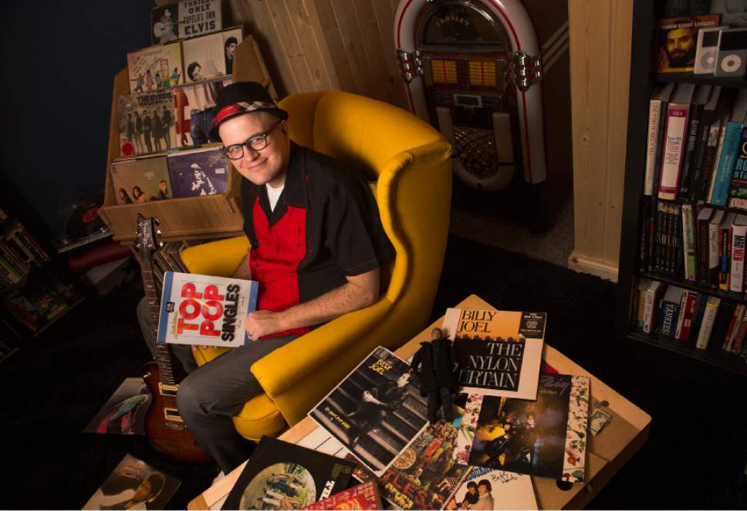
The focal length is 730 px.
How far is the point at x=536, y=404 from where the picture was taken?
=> Approximately 6.1 feet.
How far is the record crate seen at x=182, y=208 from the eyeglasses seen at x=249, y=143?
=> I get 3.6 feet.
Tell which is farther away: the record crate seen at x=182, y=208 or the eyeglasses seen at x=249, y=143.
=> the record crate
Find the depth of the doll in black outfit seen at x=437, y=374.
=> Depth: 6.3 feet.
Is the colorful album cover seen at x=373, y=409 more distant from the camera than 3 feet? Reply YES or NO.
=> YES
